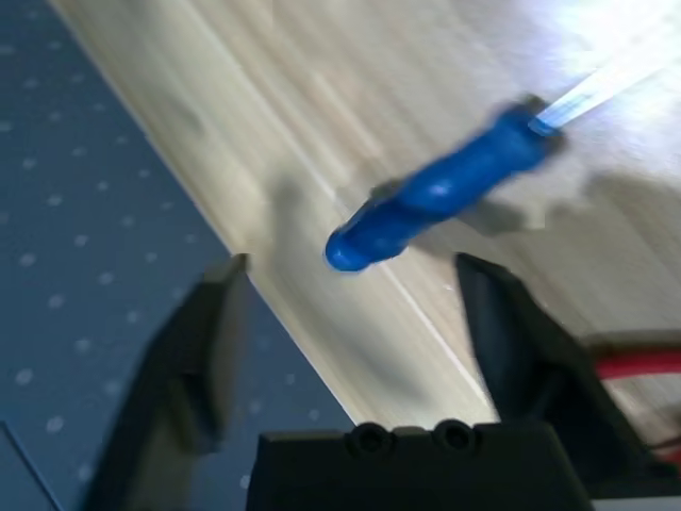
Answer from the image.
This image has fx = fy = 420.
The 3D distance between the spot at 505,336 and the spot at 530,344 comes to 0.01 metres.
The distance between the lens and the spot at 177,362 is 0.08 metres.
Relative to the camera, the spot at 134,417 sits at a depth of 0.07 metres.
